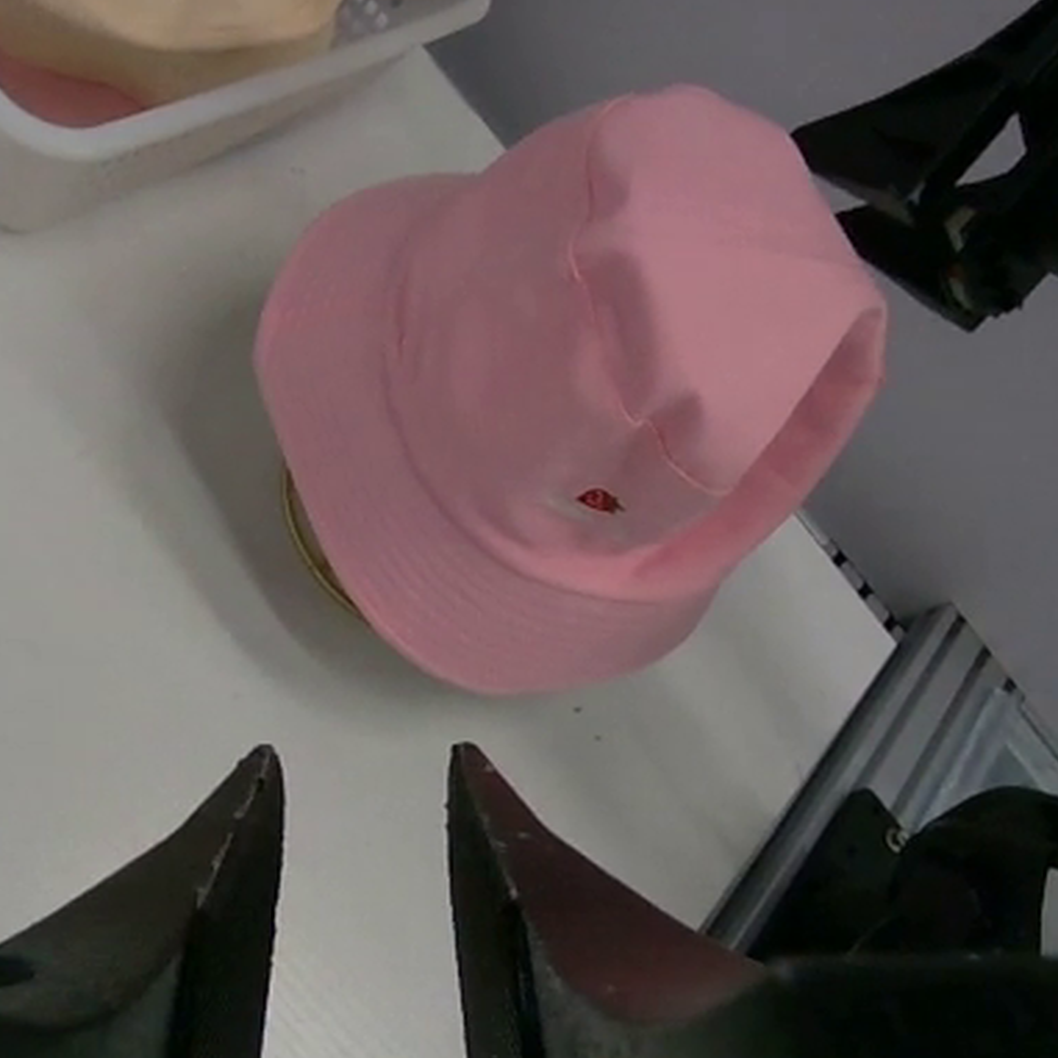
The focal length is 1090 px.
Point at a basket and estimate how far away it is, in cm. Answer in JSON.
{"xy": [34, 173], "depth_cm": 46.1}
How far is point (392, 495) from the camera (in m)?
0.432
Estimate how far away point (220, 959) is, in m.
0.087
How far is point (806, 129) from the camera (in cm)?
46.8
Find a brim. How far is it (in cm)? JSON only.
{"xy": [470, 620], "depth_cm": 44.7}
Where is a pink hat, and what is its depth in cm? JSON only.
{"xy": [565, 370], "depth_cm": 37.6}
